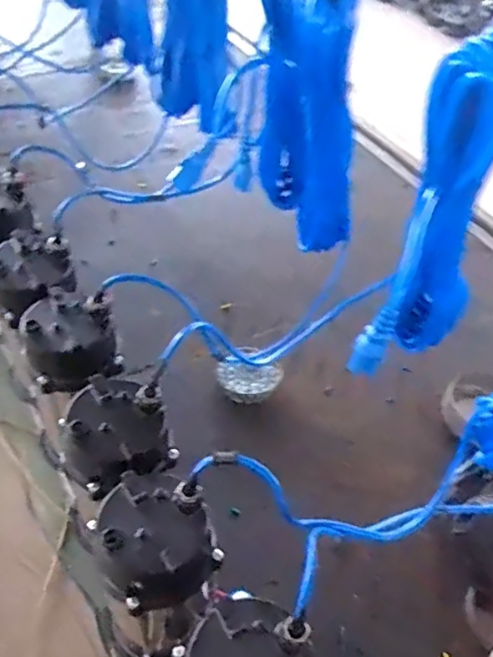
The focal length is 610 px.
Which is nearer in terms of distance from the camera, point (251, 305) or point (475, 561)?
point (475, 561)

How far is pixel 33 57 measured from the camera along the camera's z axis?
1489 millimetres

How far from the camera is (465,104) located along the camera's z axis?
47.8cm

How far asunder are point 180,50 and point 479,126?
1.936ft

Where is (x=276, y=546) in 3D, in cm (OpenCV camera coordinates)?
(4.4, 32.4, 87.9)

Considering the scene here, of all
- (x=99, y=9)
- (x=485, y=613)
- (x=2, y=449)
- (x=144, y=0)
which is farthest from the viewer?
(x=2, y=449)

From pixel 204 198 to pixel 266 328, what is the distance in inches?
11.96

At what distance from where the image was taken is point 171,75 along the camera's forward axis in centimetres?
96.6

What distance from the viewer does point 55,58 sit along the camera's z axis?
1550mm

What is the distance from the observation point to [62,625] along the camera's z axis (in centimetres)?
146.8

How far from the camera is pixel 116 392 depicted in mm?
692

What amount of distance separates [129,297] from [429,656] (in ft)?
2.531

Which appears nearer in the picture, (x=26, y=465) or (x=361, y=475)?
(x=361, y=475)

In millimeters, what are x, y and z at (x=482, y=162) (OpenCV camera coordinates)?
(193, -134, 508)

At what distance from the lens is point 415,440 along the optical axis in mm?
1033

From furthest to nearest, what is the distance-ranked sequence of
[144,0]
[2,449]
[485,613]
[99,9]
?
[2,449] → [99,9] → [144,0] → [485,613]

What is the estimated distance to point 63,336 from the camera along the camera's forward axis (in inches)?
29.47

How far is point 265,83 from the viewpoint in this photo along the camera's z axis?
727mm

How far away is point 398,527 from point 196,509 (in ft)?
0.709

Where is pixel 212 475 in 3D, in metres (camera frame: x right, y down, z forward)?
(-0.048, 0.209, 0.847)

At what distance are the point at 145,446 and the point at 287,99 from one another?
0.444m

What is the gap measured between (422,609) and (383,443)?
0.302 m

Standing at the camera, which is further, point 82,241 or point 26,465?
point 26,465
